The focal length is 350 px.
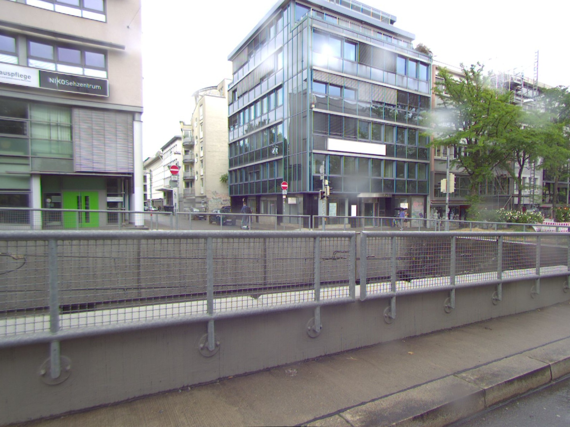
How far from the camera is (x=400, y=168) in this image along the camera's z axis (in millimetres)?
37637

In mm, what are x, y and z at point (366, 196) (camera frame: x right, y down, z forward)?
(7239, -1436, 31127)

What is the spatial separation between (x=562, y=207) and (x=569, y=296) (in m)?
43.8

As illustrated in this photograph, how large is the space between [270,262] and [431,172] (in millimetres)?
28123

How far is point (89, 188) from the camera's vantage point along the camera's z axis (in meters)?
21.2

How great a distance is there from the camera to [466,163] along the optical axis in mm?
30557

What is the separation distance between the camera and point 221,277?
36.6 feet

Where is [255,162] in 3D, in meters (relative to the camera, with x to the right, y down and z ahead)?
(-2.98, -5.04, 36.02)

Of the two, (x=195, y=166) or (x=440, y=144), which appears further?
(x=195, y=166)

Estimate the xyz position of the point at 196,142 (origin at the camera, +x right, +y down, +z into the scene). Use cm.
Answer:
(-1421, -1098, 5657)

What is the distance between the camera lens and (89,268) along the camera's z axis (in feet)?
30.6

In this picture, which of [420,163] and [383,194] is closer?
[383,194]

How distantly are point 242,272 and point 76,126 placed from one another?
47.6ft

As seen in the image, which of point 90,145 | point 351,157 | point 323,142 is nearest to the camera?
point 90,145

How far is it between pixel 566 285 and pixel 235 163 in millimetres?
36684

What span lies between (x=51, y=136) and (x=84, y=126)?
170cm

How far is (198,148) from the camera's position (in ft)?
182

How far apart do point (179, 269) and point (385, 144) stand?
25605 millimetres

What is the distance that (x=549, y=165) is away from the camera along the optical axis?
3338cm

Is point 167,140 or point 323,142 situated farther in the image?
point 167,140

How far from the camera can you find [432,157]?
35369 mm

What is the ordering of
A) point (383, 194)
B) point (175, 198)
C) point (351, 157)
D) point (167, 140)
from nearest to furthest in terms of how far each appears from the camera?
1. point (351, 157)
2. point (383, 194)
3. point (175, 198)
4. point (167, 140)

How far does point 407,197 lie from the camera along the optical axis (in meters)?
33.9
